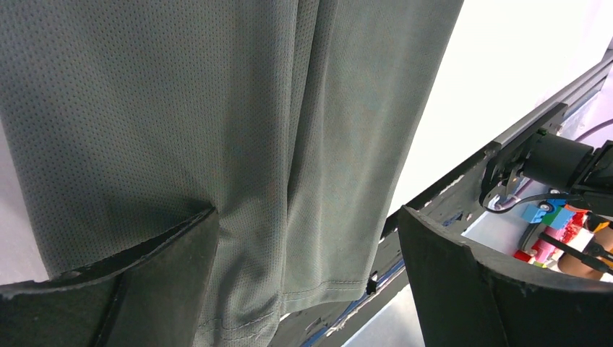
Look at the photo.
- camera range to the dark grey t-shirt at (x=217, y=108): 12 cm
